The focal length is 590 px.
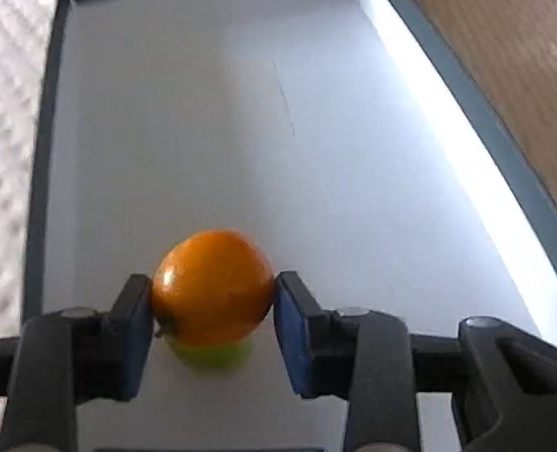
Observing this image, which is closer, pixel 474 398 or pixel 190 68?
pixel 474 398

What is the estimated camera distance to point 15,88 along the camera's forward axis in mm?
366

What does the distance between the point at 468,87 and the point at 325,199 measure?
0.243ft

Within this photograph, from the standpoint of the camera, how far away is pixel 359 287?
22.1 cm

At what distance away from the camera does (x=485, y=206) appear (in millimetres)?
234

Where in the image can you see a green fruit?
(213, 356)

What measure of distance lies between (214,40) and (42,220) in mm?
154

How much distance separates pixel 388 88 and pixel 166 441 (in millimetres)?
194

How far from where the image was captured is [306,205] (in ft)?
0.805

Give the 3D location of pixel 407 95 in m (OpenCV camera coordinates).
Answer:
(0.064, -0.062, 0.283)

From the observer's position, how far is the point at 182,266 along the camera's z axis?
135 millimetres

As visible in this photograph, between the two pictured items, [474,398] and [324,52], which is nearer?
[474,398]

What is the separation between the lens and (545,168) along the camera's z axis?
0.908 feet

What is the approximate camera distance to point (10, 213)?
0.281 metres

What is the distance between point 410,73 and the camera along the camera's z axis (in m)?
0.282

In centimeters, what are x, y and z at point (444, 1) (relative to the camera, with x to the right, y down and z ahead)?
(12.7, -16.2, 40.8)

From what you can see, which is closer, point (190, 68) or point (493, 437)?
point (493, 437)

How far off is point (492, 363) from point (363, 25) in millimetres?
272
